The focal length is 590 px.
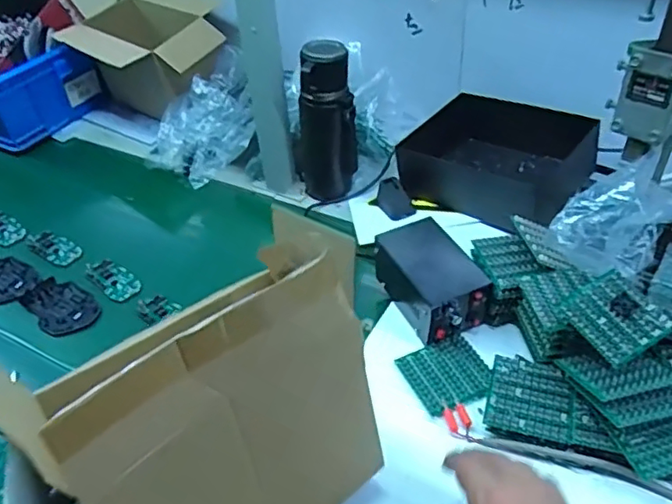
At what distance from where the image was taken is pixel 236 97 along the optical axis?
1023 mm

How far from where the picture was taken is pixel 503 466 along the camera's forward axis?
0.44m

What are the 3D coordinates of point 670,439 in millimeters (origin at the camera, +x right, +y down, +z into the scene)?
(299, 168, 529)

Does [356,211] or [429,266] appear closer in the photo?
[429,266]

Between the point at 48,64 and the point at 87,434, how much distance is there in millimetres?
976

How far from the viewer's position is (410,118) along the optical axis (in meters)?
1.06

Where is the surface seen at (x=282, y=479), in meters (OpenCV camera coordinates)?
(-0.041, 0.174, 0.453)

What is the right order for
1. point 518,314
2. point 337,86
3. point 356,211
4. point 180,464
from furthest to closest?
point 356,211
point 337,86
point 518,314
point 180,464

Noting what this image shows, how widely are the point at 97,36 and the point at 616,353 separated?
3.603 feet

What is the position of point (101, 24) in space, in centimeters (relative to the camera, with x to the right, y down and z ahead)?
(-46.9, -45.6, 118.7)

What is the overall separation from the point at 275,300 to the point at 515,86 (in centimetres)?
70.4

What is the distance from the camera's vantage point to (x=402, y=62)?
1022mm

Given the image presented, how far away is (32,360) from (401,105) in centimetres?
70.9

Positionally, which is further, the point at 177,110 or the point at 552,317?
the point at 177,110

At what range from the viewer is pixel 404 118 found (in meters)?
1.06

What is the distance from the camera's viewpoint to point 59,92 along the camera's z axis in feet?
3.73

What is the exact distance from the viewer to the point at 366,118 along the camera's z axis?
36.68 inches

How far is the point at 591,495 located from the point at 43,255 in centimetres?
76.9

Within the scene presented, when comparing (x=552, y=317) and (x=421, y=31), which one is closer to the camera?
(x=552, y=317)

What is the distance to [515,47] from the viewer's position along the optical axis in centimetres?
91.4

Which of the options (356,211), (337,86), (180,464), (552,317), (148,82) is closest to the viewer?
(180,464)

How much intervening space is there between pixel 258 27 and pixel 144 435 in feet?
1.95

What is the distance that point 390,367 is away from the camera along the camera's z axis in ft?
2.14
